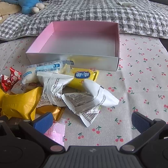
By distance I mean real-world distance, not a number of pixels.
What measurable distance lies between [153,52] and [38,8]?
689mm

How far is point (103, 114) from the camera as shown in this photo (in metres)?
0.229

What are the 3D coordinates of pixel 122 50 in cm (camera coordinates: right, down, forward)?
(11.9, -10.3, 35.2)

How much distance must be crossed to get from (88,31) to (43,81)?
0.296 meters

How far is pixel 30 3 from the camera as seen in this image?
2.050 feet

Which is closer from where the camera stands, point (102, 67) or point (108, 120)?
point (108, 120)

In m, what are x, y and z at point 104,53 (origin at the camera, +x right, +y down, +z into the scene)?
(0.060, -0.090, 0.345)

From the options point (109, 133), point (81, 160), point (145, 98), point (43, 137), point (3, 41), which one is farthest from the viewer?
point (3, 41)

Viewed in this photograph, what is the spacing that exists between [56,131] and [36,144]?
0.472ft

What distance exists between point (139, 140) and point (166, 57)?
374 millimetres

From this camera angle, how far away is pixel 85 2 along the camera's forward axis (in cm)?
59.2

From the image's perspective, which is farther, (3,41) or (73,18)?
(3,41)

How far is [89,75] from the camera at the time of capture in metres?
0.263

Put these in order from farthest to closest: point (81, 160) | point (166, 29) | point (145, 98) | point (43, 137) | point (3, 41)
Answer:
point (3, 41)
point (166, 29)
point (145, 98)
point (43, 137)
point (81, 160)

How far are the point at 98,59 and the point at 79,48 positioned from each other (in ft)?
0.368

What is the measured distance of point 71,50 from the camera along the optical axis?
0.365m

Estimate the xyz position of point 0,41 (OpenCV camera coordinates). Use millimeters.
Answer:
(-448, -223, 507)

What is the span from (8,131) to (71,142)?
0.152m

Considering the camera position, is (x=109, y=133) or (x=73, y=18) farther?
(x=73, y=18)

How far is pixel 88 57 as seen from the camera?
28.1 cm

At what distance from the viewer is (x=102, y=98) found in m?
0.201

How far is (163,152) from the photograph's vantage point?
0.145ft

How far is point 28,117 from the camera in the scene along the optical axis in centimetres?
19.2
